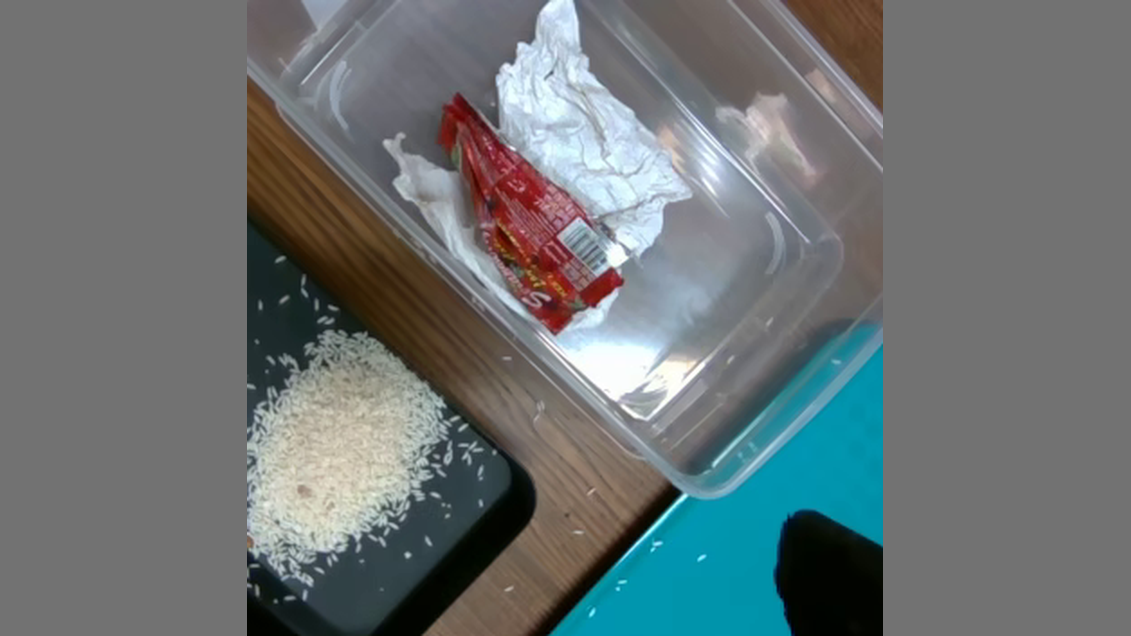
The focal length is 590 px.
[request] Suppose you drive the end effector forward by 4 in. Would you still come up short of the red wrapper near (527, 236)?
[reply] yes
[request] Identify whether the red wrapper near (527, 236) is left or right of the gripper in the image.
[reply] right
